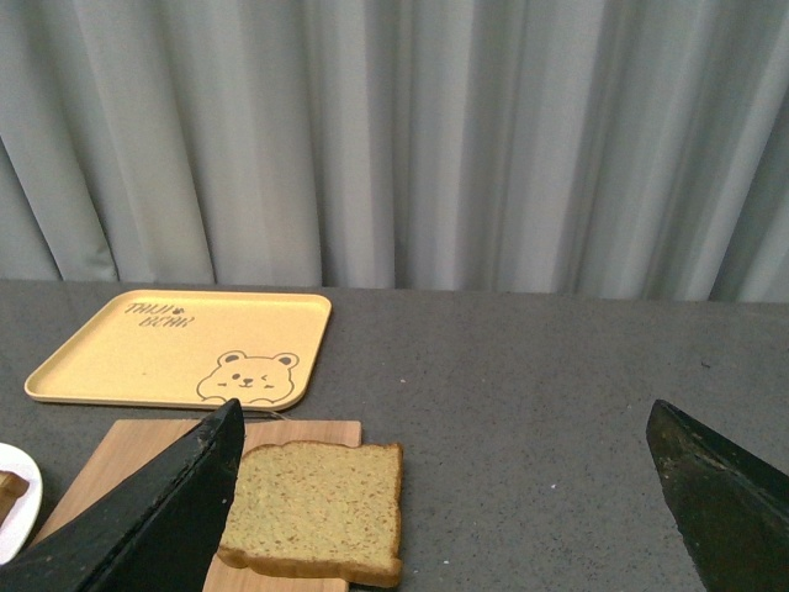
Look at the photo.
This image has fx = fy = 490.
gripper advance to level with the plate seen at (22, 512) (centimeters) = 17.2
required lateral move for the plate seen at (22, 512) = left
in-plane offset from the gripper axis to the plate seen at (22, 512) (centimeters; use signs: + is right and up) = (-30.2, -26.6)
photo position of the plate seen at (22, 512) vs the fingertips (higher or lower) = lower
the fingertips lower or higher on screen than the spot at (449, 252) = lower
